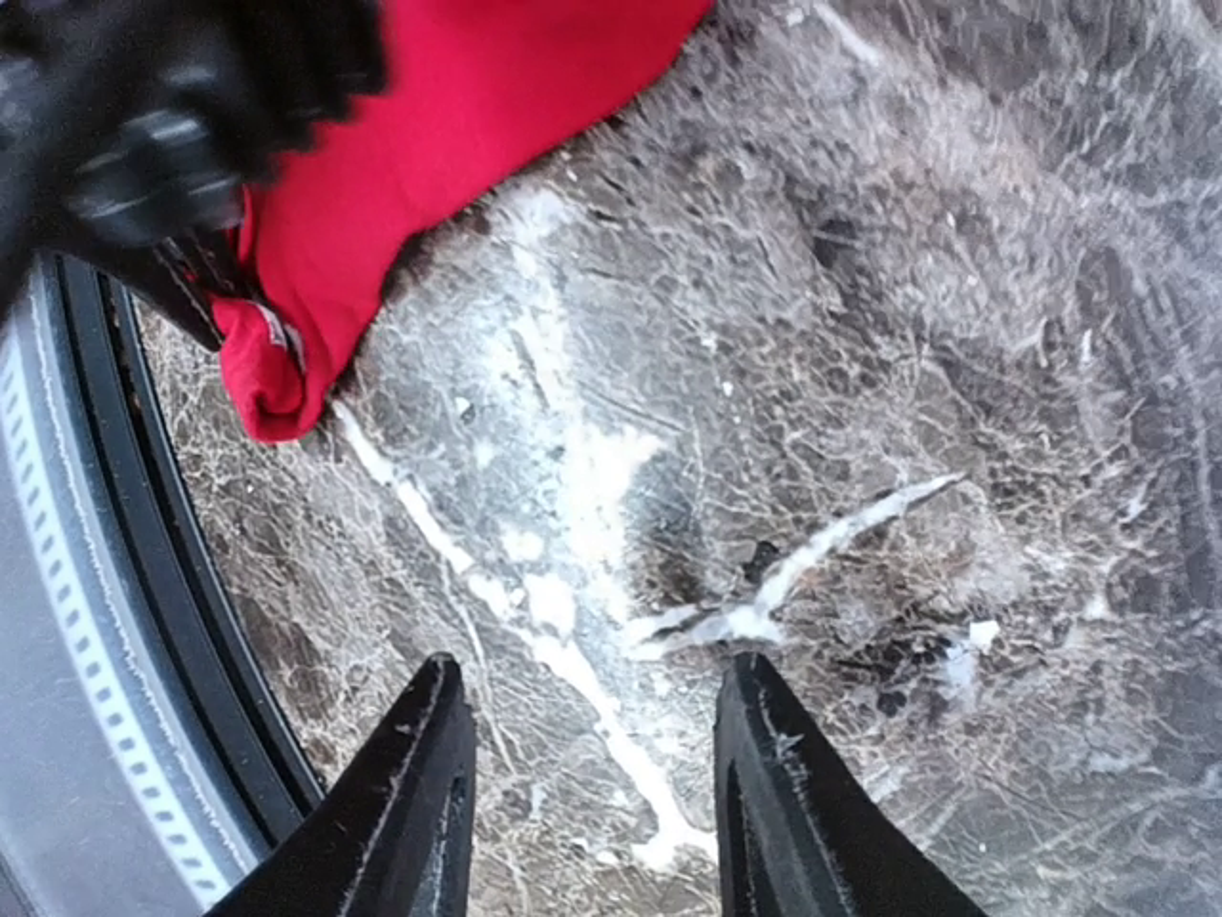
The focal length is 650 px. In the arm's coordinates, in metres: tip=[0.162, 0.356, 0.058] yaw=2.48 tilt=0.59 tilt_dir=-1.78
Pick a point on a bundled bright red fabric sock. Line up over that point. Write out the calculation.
Bundled bright red fabric sock: pixel (499, 77)
Spot straight below the gripper: (671, 594)
Offset right in the picture ~ -0.031 m
Offset up in the picture ~ 0.104 m
Picture right, in the arm's axes = (cos(yaw), sin(yaw)) = (cos(2.48), sin(2.48)) = (-0.789, 0.614)
Picture up, in the arm's axes = (-sin(yaw), cos(yaw)) = (-0.614, -0.789)
Move = offset right * picture right + offset up * picture up = -0.031 * (-0.789, 0.614) + 0.104 * (-0.614, -0.789) = (-0.039, -0.101) m
Target = tip + move = (0.162, 0.356) + (-0.039, -0.101) = (0.123, 0.255) m
Length of the move = sqrt((-0.039)**2 + (-0.101)**2) = 0.108 m
Lined up to begin with (within 0.02 m)? 0.108 >= 0.02, so no
